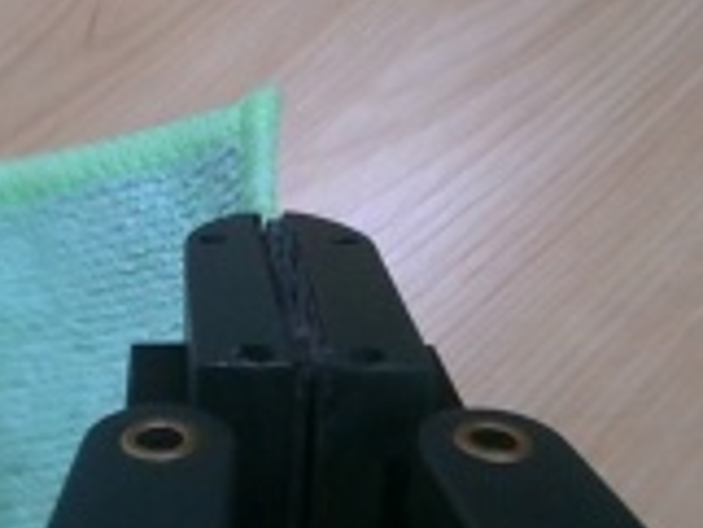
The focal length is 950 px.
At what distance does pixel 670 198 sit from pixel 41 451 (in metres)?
0.133

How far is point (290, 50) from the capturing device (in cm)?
20.4

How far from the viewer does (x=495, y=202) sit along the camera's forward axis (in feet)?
0.639

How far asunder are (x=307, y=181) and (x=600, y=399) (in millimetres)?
68

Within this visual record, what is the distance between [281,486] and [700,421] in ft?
0.381

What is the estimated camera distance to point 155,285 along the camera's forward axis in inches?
6.81

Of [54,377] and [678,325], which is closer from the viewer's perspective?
[54,377]

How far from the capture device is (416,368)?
0.294ft

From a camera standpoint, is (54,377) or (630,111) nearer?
(54,377)

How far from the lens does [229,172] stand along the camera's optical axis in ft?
0.606

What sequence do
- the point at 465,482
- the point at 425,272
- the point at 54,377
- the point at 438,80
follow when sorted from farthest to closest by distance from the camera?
1. the point at 438,80
2. the point at 425,272
3. the point at 54,377
4. the point at 465,482

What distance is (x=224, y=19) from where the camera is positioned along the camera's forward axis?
20.5cm

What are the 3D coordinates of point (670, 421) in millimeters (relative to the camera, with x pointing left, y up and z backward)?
(-56, -29, -180)

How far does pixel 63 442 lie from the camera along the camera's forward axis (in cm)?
15.8

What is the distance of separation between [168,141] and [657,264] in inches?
3.86

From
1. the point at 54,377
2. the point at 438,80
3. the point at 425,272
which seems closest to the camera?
the point at 54,377

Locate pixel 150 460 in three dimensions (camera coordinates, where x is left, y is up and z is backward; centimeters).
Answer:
(1.6, -1.6, -7.5)

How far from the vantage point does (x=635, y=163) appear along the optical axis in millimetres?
205

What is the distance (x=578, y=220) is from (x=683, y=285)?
2.3 cm

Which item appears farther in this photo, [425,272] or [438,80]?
[438,80]

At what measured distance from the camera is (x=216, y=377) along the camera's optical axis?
0.087 metres

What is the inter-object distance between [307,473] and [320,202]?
10.4cm

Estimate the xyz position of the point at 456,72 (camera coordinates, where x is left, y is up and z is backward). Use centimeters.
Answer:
(-2.1, 4.0, -20.8)
